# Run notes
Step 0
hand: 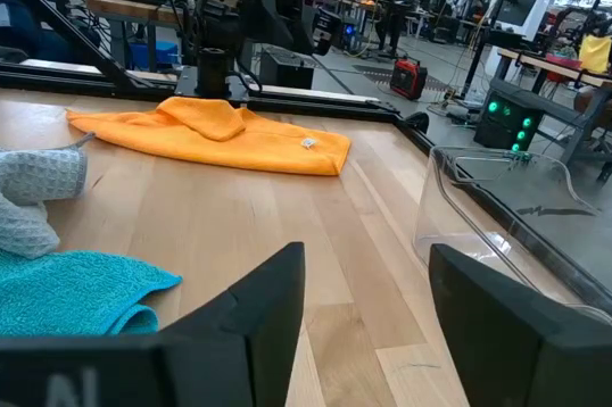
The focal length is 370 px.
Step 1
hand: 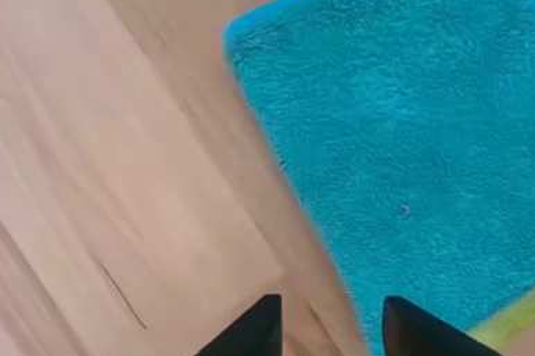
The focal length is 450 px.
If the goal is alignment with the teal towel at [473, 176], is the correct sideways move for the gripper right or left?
right

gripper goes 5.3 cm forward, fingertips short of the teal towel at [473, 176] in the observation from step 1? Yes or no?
yes

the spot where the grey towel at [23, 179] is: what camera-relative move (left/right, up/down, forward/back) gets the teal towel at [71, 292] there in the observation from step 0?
5.4 cm to the left; 8.1 cm up; 2.4 cm forward

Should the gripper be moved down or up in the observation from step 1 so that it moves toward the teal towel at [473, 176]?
up

